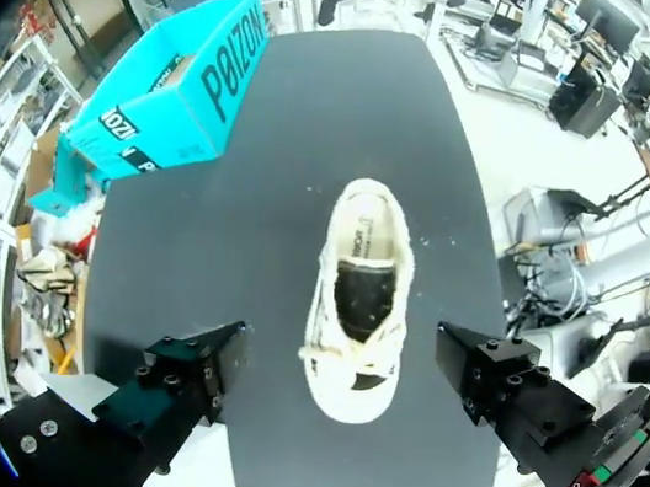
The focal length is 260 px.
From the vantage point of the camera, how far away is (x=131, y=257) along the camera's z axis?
33.6 centimetres

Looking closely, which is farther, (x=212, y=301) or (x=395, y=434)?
(x=212, y=301)

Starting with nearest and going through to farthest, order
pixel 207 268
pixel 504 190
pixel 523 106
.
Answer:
pixel 207 268 → pixel 504 190 → pixel 523 106

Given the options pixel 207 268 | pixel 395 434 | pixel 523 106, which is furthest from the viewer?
pixel 523 106

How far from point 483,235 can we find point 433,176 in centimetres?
10.9

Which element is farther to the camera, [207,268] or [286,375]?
[207,268]

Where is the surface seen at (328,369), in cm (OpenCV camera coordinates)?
(0.2, 10.9, 20.7)

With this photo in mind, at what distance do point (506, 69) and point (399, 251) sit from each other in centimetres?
193.4

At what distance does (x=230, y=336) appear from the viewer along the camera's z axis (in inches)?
3.56

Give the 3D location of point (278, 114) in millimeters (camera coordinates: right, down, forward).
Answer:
(-80, -214, 394)

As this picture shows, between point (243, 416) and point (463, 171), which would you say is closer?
point (243, 416)

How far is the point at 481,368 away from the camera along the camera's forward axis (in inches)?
2.54

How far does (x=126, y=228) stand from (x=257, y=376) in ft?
1.084

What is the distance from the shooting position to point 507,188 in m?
1.093

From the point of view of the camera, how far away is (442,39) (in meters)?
1.551

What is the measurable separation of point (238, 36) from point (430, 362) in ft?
1.937

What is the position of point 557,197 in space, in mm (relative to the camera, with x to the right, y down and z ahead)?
(900, -176, 703)

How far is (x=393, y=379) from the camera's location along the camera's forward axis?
22.6 centimetres

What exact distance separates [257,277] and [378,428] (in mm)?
236

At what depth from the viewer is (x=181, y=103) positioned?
0.254 m

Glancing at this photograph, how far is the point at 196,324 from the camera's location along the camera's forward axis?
29.8 cm

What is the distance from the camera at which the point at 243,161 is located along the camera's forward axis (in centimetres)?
36.9

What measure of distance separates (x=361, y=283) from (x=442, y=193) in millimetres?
193
